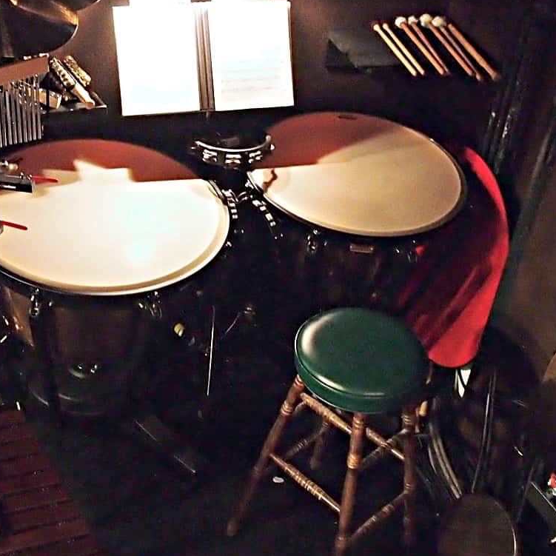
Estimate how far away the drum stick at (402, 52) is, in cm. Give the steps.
Edges: (376, 22), (421, 76)
True size ~ 27.8 cm
Size in the image = sqrt((421 - 376)**2 + (76 - 22)**2) = 70 px
Focal length ~ 990 px
Depth = focal length * true size / size in the image = 990 * 27.8 / 70 = 393.2 cm
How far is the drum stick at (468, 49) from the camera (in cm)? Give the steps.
Edges: (437, 15), (489, 81)
True size ~ 33.0 cm
Size in the image = sqrt((489 - 437)**2 + (81 - 15)**2) = 84 px
Depth = focal length * true size / size in the image = 990 * 33.0 / 84 = 388.9 cm
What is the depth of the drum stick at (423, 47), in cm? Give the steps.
Edges: (398, 17), (449, 75)
True size ~ 30.5 cm
Size in the image = sqrt((449 - 398)**2 + (75 - 17)**2) = 77 px
Depth = focal length * true size / size in the image = 990 * 30.5 / 77 = 392.1 cm
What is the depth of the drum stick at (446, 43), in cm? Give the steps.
Edges: (422, 14), (482, 79)
True size ~ 34.8 cm
Size in the image = sqrt((482 - 422)**2 + (79 - 14)**2) = 88 px
Depth = focal length * true size / size in the image = 990 * 34.8 / 88 = 391.5 cm
